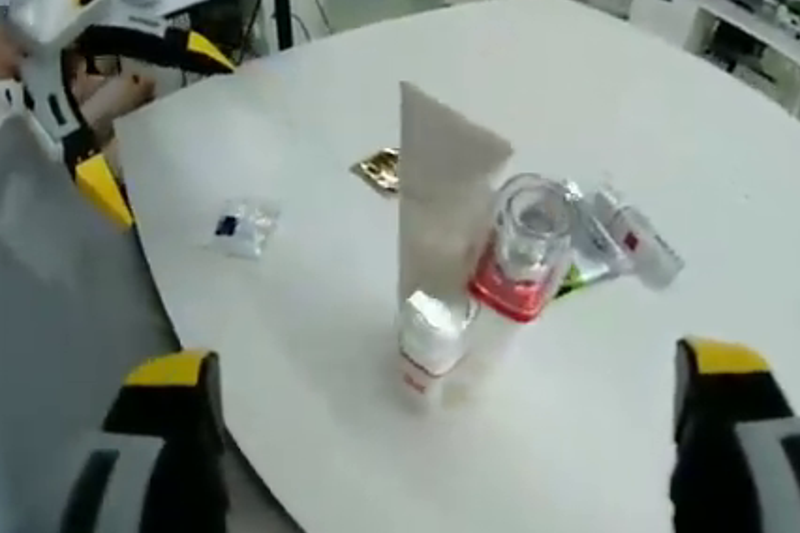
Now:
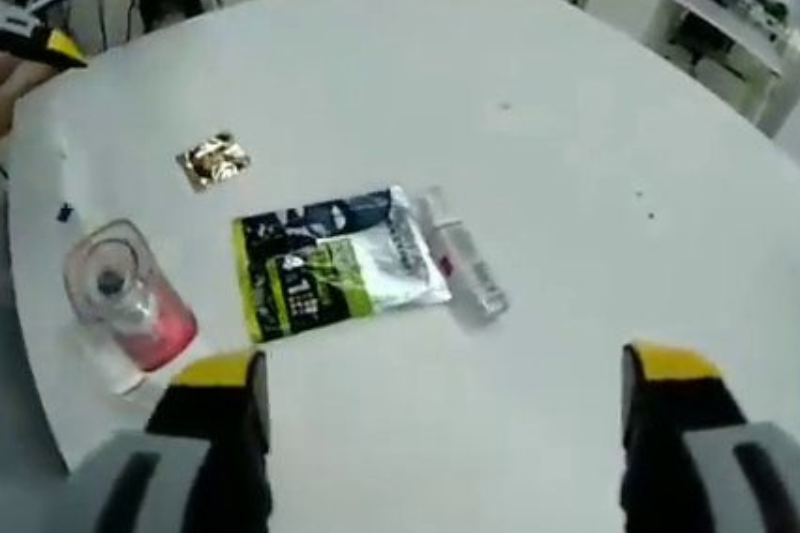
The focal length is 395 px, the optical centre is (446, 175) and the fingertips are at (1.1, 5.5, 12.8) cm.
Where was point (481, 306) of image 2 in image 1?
[662, 271]
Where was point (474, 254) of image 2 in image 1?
[650, 229]
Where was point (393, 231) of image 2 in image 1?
[579, 219]
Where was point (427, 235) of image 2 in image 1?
[607, 220]
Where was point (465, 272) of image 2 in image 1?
[650, 243]
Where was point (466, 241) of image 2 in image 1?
[641, 219]
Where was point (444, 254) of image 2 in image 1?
[627, 232]
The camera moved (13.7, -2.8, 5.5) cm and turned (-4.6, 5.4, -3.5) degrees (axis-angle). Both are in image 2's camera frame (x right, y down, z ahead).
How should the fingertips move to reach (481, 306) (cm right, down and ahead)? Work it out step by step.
Same point in image 1: (662, 271)
Lens distortion: too large to triangulate
Depth: about 27.5 cm
Right of the camera: about 2.6 cm
Down from the camera: about 9.6 cm
Offset = (right, down, depth) - fingertips = (2.6, 9.6, 27.5) - (1.1, 5.5, 12.8) = (1.5, 4.1, 14.7) cm
Would the fingertips close on that exact spot? no
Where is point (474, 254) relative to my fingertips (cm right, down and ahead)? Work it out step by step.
Same point in image 1: (650, 229)
Lens distortion: too large to triangulate
Depth: about 30.0 cm
Right of the camera = (x - centre x) * depth / focal length = (474 - 446) * 30.0 / 395 = 2.1 cm
Down from the camera = (y - centre y) * depth / focal length = (254 - 175) * 30.0 / 395 = 6.0 cm
Offset = (right, down, depth) - fingertips = (2.1, 6.0, 30.0) - (1.1, 5.5, 12.8) = (1.0, 0.5, 17.2) cm
Would the fingertips close on that exact spot? no
